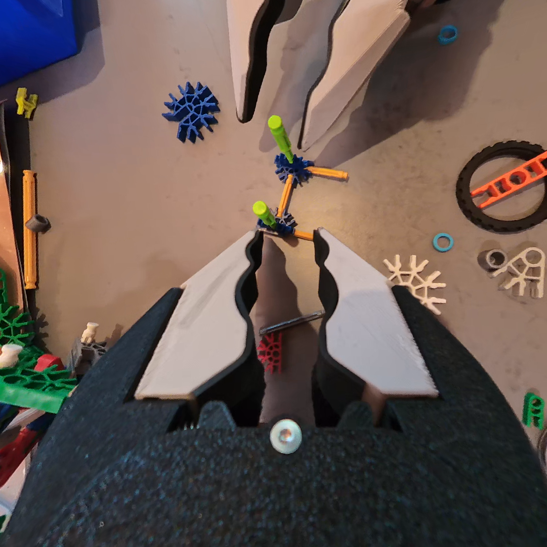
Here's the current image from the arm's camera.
**Question:** Point <235, 118> vs point <361, 332>, which is nearer the lens?
**Answer:** point <361, 332>

**Question:** From the camera, how far is point <363, 222>? Report lengths in inches. Just the number.
**Answer:** 5.8

**Question:** What distance separates point <109, 105> from the camera? Report lengths in inches. Just the number.
**Answer:** 7.8

**Question:** Along the viewing direction, how far away is point <76, 347>? Report lengths in inches. Just the number.
**Answer:** 6.4

**Question:** Point <240, 420> or point <443, 239>: which one is nearer the camera?
**Answer:** point <443, 239>

**Question:** what is distance between point <363, 222> and point <361, 332>
Report lengths in inches. Just the number.
**Answer:** 3.5

